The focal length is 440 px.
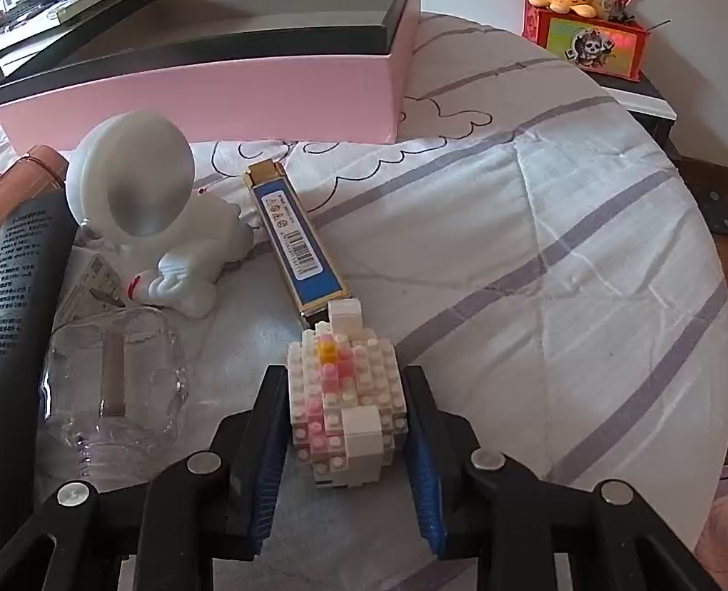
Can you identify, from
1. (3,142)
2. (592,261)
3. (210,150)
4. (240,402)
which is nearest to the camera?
(240,402)

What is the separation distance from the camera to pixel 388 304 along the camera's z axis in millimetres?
141

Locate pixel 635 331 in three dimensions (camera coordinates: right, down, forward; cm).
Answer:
(9.1, 1.3, 12.7)

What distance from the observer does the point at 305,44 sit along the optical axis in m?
0.17

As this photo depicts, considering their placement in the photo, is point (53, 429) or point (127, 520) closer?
point (127, 520)

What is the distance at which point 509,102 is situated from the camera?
0.22m

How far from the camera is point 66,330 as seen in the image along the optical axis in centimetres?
12.2

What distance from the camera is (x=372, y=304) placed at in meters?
0.14

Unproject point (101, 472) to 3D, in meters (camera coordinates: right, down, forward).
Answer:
(-0.070, 0.049, 0.097)

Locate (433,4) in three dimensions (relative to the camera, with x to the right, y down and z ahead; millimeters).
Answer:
(217, -850, 1082)

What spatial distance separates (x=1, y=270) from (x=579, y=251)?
0.21 m

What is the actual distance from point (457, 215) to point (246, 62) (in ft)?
0.39

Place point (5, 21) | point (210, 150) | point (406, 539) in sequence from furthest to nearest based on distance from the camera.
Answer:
point (5, 21) > point (210, 150) > point (406, 539)

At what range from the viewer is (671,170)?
187mm

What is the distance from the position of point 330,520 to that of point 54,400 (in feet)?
0.28

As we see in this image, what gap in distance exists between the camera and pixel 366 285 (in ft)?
0.48

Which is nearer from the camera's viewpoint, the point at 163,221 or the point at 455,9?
the point at 163,221

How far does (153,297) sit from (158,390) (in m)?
0.03

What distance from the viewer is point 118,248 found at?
5.13 inches

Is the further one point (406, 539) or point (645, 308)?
point (645, 308)

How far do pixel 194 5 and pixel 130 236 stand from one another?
372mm

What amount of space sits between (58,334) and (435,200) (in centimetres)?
14.9

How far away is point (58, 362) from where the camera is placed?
0.372 feet
